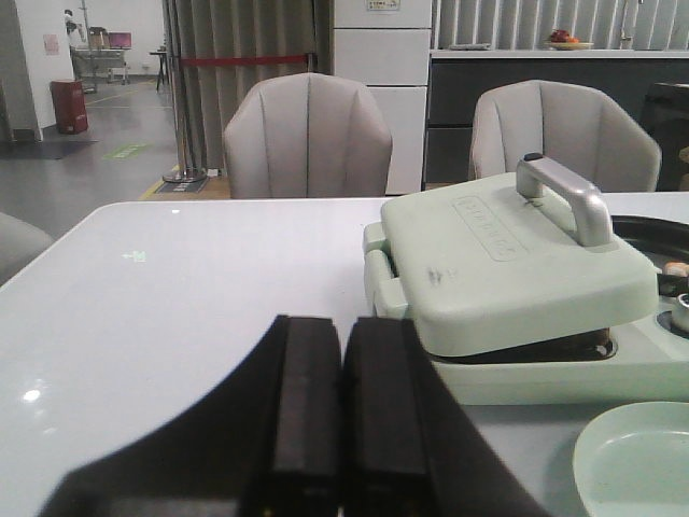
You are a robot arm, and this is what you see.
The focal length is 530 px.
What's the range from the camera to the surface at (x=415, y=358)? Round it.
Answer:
10 centimeters
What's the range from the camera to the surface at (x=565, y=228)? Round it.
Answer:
42 centimeters
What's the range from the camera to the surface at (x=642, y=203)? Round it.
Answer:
91 centimeters
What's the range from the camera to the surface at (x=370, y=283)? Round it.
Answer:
47 centimeters
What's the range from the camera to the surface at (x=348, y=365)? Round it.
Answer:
10 centimeters
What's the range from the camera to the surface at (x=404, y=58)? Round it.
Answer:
318 centimeters
